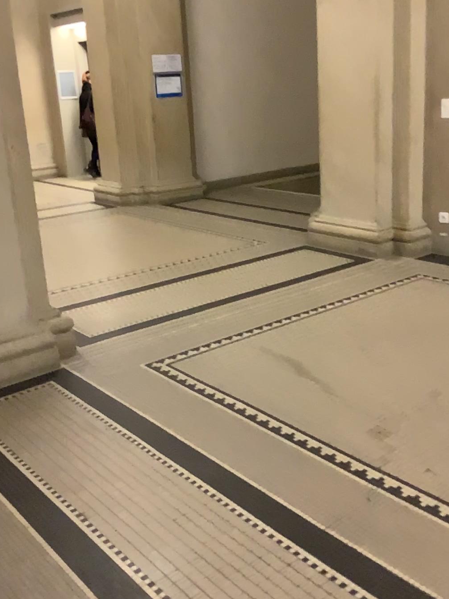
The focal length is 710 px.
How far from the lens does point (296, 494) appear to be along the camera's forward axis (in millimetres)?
2600

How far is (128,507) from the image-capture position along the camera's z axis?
2.58 meters

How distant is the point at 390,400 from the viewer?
328 cm

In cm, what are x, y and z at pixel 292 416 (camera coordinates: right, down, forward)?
(30, 52, 317)

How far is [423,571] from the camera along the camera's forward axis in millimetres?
2168

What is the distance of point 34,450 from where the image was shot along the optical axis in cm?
301

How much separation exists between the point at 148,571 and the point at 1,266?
2.00 meters

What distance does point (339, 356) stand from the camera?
12.4 ft

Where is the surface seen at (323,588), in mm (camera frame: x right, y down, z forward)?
(289, 841, 2121)

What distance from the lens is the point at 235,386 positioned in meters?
3.50

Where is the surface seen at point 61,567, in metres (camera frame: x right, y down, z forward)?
(-0.51, 0.84, 2.29)

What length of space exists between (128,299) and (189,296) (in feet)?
1.36

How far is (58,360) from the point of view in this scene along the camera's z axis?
3.91m

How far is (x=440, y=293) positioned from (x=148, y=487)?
2.68 m

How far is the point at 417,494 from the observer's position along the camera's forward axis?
2558mm

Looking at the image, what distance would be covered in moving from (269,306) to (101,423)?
5.46 feet
